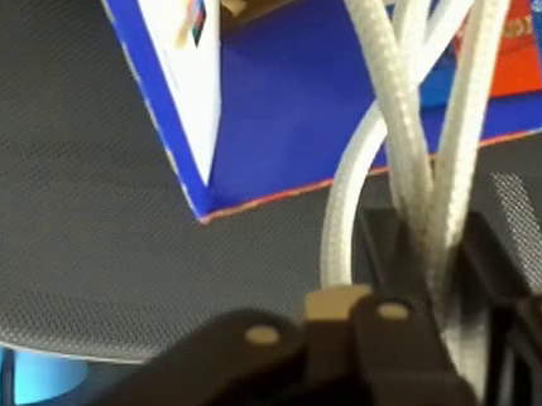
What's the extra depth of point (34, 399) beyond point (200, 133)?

about 3.44 m

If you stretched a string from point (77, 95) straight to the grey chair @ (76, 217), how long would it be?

about 0.07 m

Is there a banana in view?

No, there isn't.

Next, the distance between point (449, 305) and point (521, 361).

about 0.03 m

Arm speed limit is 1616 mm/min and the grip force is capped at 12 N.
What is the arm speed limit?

1616 mm/min

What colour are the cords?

The cords are white.

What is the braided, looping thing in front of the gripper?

It is a cord or rope.

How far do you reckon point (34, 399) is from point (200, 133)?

about 3.65 m

